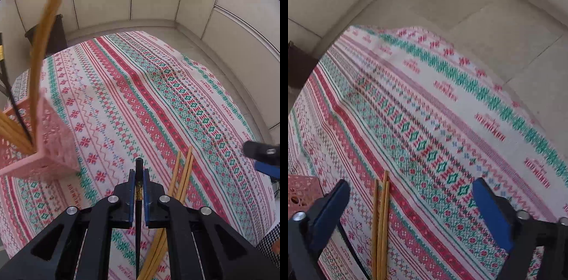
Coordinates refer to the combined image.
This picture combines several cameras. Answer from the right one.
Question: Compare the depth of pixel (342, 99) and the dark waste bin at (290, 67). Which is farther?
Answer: The dark waste bin at (290, 67).

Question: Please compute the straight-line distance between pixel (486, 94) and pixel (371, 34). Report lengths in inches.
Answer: 10.3 in.

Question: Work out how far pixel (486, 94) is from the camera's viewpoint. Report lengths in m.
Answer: 0.176 m.

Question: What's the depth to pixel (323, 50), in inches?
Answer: 34.0 in.

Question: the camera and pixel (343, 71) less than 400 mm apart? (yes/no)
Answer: Yes.

